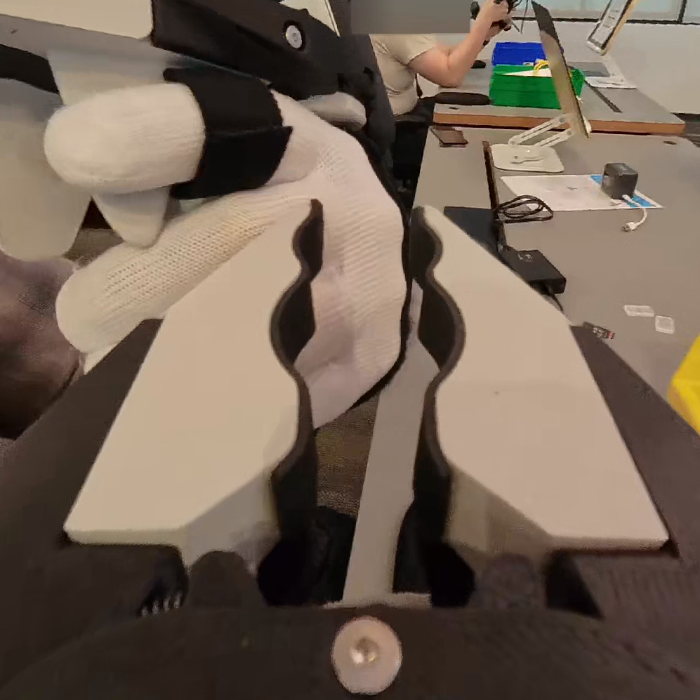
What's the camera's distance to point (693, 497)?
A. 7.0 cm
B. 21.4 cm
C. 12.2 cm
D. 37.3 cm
A
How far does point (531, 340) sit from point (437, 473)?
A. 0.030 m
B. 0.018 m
A
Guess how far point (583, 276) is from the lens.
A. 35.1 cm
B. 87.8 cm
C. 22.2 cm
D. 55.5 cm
B
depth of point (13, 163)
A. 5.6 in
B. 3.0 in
A
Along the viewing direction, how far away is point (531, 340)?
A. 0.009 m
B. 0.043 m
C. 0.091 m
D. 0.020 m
C
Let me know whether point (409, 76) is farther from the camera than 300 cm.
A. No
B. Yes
A
